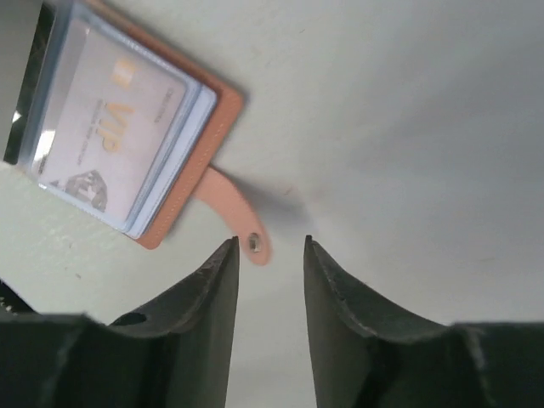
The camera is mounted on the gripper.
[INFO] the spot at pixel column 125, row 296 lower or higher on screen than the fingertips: lower
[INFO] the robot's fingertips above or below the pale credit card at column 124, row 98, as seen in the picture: below
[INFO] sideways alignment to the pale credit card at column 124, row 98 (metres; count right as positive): -0.066
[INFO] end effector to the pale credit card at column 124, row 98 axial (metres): 0.061
